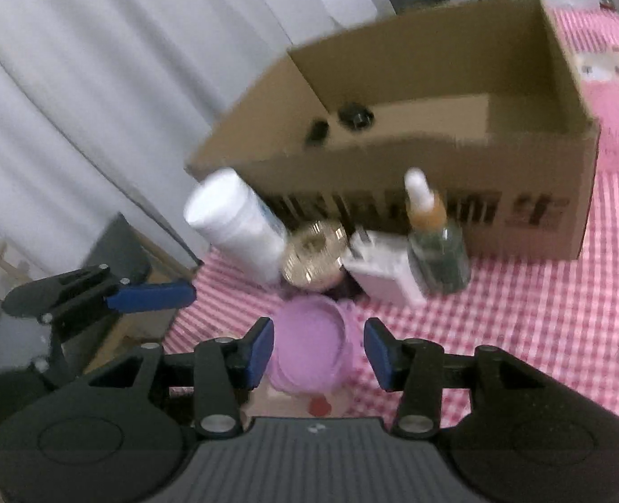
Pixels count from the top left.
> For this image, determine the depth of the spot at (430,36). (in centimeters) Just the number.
27.5
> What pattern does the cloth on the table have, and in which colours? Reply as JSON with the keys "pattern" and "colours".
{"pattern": "checked", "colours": ["pink", "white"]}
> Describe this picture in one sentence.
A black gripper with blue-tipped jaws reaches toward a purple round object on a table, with a white bottle, a dropper bottle and other small items standing in front of an open cardboard box.
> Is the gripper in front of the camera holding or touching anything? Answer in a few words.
Nothing clearly held; its jaws are open around a purple object.
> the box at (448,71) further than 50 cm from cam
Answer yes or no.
no
